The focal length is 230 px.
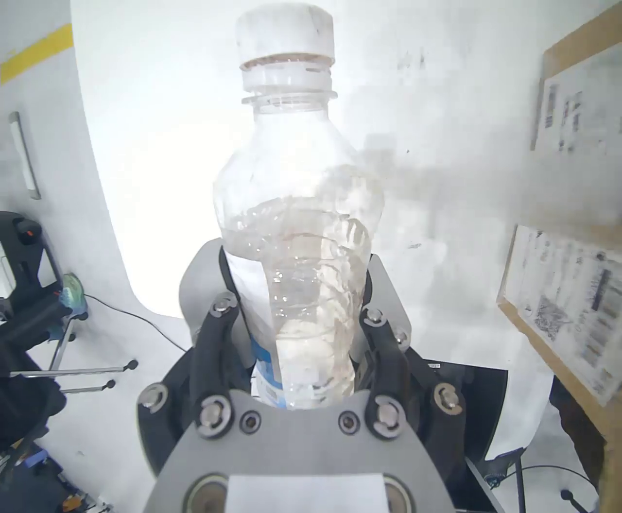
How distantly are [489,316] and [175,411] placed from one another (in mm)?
305

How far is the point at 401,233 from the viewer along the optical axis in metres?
0.241

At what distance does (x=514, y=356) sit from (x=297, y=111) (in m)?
0.352

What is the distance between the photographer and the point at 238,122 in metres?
0.246

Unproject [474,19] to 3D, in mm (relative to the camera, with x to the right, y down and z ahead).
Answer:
(141, -196, 165)

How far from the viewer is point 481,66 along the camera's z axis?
17.6 centimetres

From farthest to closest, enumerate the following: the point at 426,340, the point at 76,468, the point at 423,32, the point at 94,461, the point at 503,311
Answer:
the point at 76,468
the point at 94,461
the point at 426,340
the point at 503,311
the point at 423,32

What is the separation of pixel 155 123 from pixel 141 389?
203.9 centimetres

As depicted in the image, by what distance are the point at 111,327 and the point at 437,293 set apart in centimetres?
193.4

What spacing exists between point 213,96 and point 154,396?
284 mm

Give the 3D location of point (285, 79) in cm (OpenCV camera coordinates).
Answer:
(-0.5, -5.3, 6.6)

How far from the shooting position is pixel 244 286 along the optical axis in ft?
0.293

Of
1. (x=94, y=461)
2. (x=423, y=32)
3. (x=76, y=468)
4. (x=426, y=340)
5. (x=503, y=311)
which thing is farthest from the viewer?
(x=76, y=468)

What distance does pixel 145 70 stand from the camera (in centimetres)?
25.3

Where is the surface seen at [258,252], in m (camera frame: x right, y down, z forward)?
(-0.015, -0.002, 0.078)

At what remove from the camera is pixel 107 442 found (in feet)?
6.863

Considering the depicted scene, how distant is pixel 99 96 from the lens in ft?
0.920

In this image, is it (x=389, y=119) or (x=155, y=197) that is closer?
(x=389, y=119)

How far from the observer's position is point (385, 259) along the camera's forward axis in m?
0.257

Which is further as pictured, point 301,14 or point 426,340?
point 426,340

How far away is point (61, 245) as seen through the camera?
1.351m

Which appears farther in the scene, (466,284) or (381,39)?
(466,284)

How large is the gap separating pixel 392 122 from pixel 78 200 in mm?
1662
